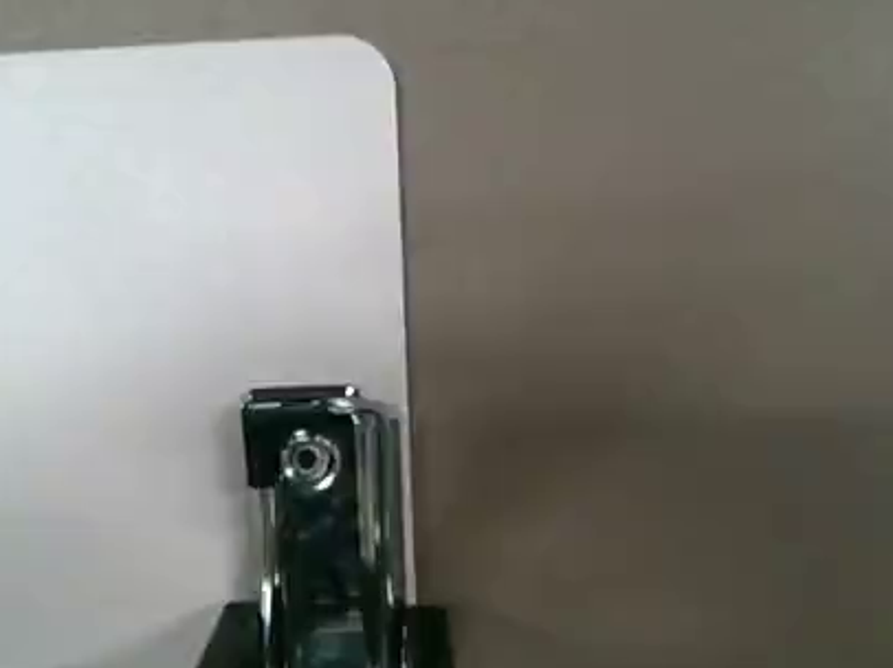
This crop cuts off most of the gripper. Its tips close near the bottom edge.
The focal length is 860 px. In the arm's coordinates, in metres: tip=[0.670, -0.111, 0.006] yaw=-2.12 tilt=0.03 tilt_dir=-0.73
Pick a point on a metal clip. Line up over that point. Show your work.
Metal clip: pixel (326, 548)
Going straight down, the gripper lands at: (339, 651)
Error right in the image ≈ -0.002 m
Error up in the image ≈ 0.024 m
Image right, in the arm's axes = (cos(yaw), sin(yaw)) = (cos(-2.12), sin(-2.12)) = (-0.522, -0.853)
Image up, in the arm's axes = (-sin(yaw), cos(yaw)) = (0.853, -0.522)
Move = error right · image right + error up · image up = -0.002 · (-0.522, -0.853) + 0.024 · (0.853, -0.522) = (0.022, -0.011) m
Goal = tip + move = (0.670, -0.111) + (0.022, -0.011) = (0.692, -0.122) m
Length of the move = √(0.022² + (-0.011)²) = 0.025 m
Lined up before moving (within 0.02 m)? 0.025 ≥ 0.02, so no
